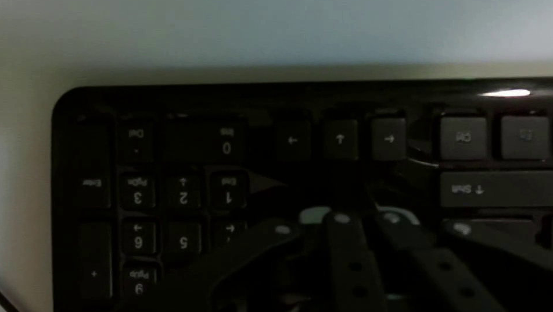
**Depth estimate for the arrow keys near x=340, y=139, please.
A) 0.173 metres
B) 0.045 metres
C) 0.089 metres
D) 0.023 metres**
A) 0.173 metres

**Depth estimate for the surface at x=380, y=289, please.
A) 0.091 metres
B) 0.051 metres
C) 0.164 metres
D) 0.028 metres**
A) 0.091 metres

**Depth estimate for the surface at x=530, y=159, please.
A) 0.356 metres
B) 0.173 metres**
B) 0.173 metres

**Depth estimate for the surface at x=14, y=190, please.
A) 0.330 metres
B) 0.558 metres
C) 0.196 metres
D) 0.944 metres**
C) 0.196 metres

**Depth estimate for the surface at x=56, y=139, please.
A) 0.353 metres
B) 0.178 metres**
B) 0.178 metres

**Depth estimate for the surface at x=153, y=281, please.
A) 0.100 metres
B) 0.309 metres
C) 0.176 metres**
C) 0.176 metres

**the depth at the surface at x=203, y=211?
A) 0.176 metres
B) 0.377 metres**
A) 0.176 metres

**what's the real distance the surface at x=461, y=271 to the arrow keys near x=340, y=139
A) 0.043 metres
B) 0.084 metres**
B) 0.084 metres

